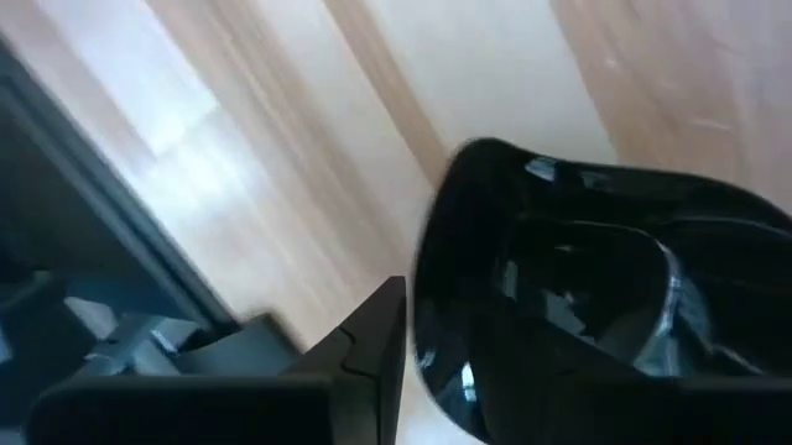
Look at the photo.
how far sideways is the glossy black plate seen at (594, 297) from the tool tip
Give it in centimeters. right by 4.3 cm
